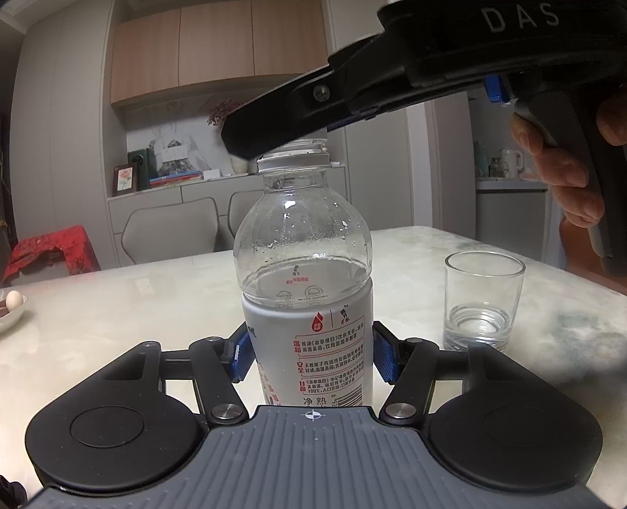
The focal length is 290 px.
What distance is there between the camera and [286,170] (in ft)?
0.34

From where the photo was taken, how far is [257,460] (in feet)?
0.15

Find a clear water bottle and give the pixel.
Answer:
[306,255]

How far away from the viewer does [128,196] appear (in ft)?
3.96

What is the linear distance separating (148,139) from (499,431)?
188.6 centimetres

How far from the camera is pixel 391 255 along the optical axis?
0.56m

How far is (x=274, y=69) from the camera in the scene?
133.0 centimetres

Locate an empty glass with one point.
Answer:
(484, 302)

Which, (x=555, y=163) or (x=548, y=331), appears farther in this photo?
(x=548, y=331)

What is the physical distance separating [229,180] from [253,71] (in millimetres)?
623

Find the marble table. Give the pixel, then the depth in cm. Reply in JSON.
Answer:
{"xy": [137, 305], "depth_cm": 40.6}

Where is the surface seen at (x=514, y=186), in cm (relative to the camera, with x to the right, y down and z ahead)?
(133.8, -46.3, 159.4)

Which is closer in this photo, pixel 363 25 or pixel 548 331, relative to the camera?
pixel 548 331

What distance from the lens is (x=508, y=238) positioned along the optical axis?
167.3cm

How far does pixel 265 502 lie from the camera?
1.41 inches

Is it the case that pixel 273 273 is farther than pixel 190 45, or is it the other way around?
pixel 190 45

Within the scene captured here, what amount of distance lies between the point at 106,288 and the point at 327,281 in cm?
58.8

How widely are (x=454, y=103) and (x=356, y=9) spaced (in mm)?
791

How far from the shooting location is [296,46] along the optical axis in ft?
4.31

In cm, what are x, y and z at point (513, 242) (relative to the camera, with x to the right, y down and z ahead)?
(137.5, -9.3, 169.5)
